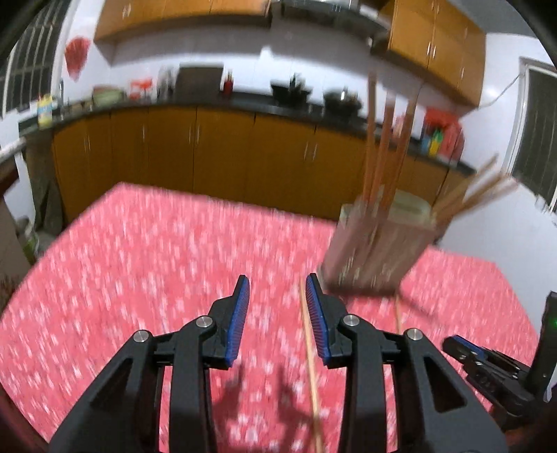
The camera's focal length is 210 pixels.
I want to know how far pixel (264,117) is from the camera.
118.6 centimeters
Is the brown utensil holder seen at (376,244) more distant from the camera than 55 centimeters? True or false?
False
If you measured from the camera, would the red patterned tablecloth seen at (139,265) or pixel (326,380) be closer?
Pixel (326,380)
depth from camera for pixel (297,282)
30.0 centimeters
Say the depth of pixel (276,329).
23.2 centimeters
